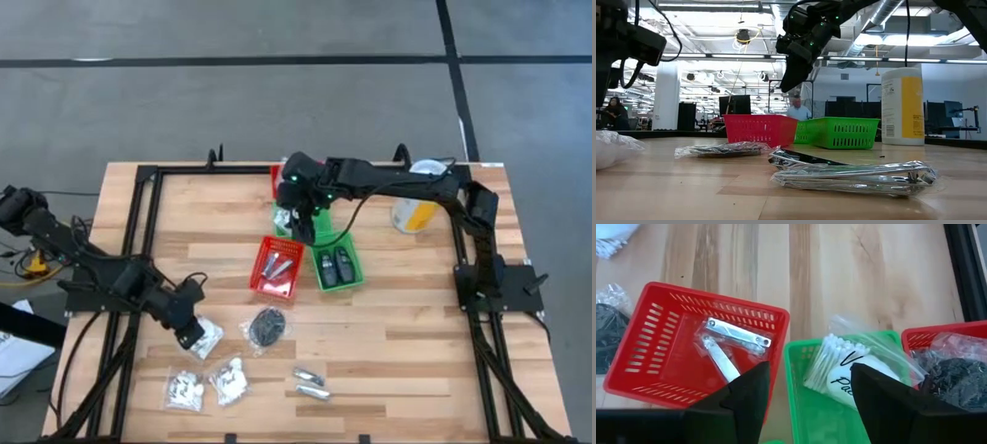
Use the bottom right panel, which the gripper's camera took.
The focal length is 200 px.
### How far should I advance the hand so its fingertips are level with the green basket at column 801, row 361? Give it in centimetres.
approximately 9.6 centimetres

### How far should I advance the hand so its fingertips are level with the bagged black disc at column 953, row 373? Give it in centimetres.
approximately 7.6 centimetres

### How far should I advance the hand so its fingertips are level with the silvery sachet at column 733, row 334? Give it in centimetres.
approximately 12.7 centimetres

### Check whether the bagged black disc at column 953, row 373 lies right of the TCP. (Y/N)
Y

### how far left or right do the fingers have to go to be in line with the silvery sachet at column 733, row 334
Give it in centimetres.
left by 8.1 centimetres

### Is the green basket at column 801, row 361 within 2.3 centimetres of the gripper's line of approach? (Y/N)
N

